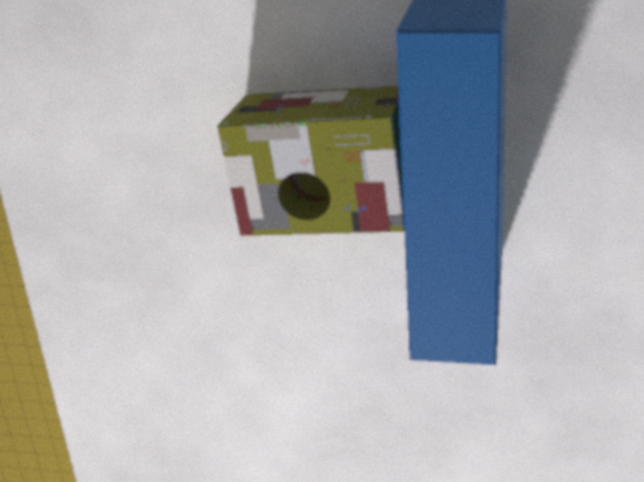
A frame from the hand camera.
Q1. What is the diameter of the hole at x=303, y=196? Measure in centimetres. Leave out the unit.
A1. 2

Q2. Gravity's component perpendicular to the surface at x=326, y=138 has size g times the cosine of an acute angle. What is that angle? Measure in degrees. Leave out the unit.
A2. 0

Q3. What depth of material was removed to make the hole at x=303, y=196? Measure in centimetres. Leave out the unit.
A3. 2

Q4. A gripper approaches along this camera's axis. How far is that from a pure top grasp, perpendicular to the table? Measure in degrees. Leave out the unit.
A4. 33

